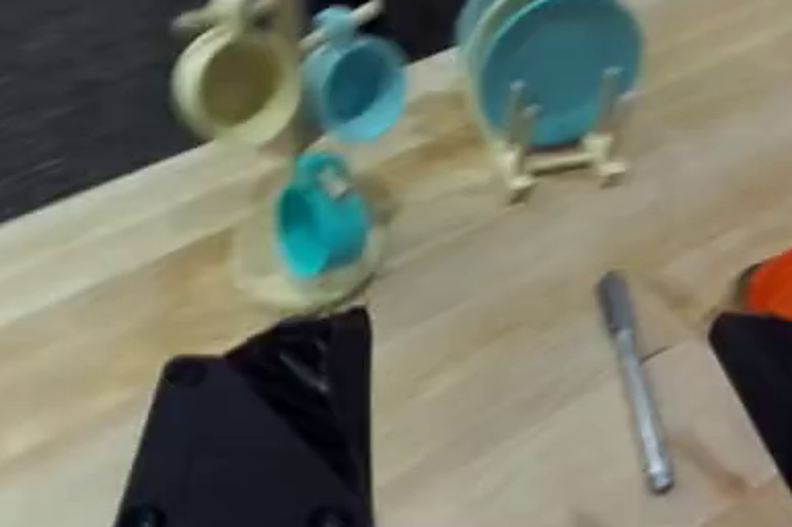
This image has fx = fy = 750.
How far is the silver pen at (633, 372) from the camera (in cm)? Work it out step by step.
Actual span ≈ 13.9 cm
Edge pixels: (608, 272), (663, 492)
Span in the image = √((663 - 608)² + (492 - 272)²) = 227 px
Depth = focal length × actual span / span in the image = 750 × 13.9 / 227 = 45.9 cm
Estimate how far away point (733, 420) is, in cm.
42.5
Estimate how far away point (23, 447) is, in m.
0.428
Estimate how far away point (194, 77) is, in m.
0.357
